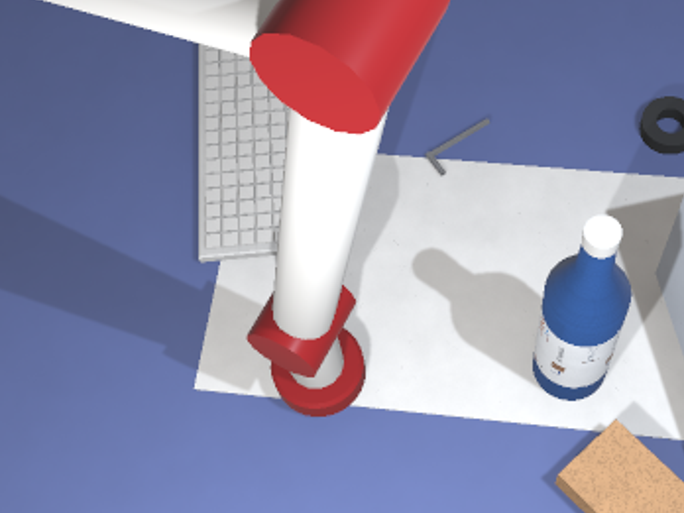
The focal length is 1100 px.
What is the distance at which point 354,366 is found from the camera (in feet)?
3.652

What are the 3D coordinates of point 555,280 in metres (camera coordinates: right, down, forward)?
(0.186, 0.020, 0.949)

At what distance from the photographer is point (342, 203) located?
0.698m

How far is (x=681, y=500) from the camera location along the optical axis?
101.7cm

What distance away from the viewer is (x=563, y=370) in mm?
1040

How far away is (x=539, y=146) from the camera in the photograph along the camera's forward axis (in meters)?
1.247

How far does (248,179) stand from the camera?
4.082 ft

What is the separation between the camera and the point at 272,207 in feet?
4.032

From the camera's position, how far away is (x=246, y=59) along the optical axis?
1.321 meters

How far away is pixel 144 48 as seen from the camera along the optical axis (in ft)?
4.472
